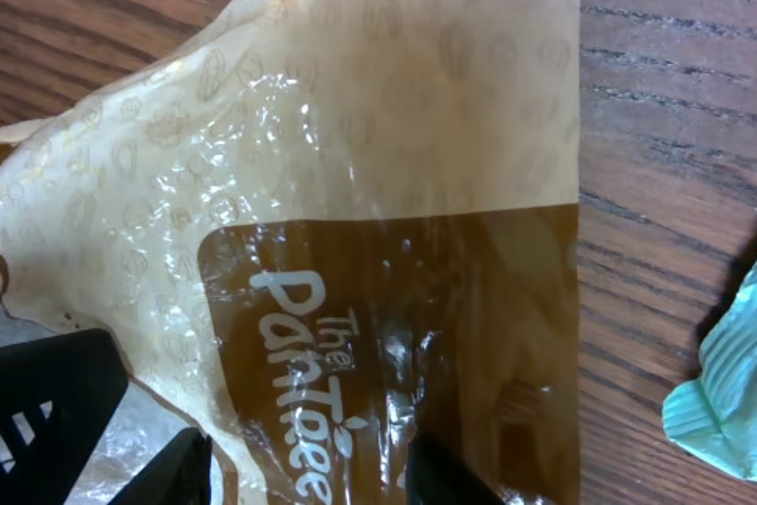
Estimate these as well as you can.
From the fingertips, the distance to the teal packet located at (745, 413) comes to 8.1 centimeters.
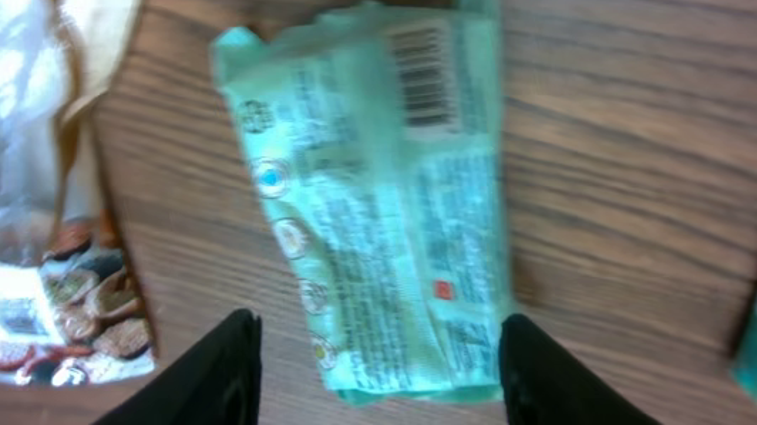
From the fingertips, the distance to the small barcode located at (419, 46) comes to 6.6 centimeters.
